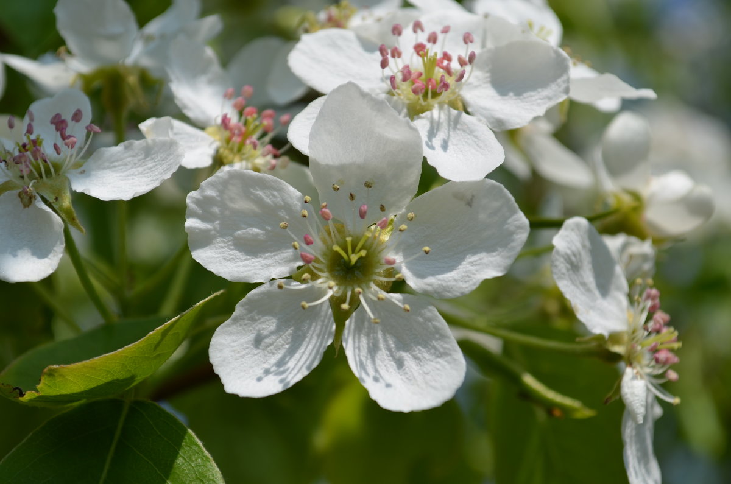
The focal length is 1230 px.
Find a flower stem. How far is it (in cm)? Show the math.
Location: (85, 276)
Edges: (63, 224), (108, 323)
Span in pixels = sqrt((108 - 63)**2 + (323 - 224)**2) = 109 px
Real span ~ 1.1 cm
Distance = focal length * real span / span in pixels = 1230 * 1.1 / 109 = 12.4 cm
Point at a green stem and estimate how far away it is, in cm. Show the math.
Location: (534, 340)
Edges: (442, 315), (613, 356)
Span in pixels = sqrt((613 - 442)**2 + (356 - 315)**2) = 176 px
Real span ~ 1.9 cm
Distance = focal length * real span / span in pixels = 1230 * 1.9 / 176 = 13.3 cm
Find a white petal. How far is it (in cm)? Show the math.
Location: (363, 154)
Edges: (341, 86), (384, 215)
Span in pixels = sqrt((384 - 341)**2 + (215 - 86)**2) = 136 px
Real span ~ 1.3 cm
Distance = focal length * real span / span in pixels = 1230 * 1.3 / 136 = 11.8 cm
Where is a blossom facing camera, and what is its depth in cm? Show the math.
Location: (349, 258)
Edges: (218, 328), (516, 206)
Span in pixels = sqrt((516 - 218)**2 + (328 - 206)**2) = 322 px
Real span ~ 3.1 cm
Distance = focal length * real span / span in pixels = 1230 * 3.1 / 322 = 11.8 cm
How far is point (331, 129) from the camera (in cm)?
11.7
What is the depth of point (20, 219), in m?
0.12
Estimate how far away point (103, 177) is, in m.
0.12
